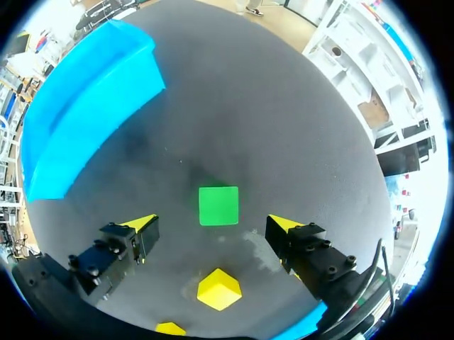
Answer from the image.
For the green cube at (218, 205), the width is 2.9 centimetres.
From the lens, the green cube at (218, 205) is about 10.7 centimetres away.
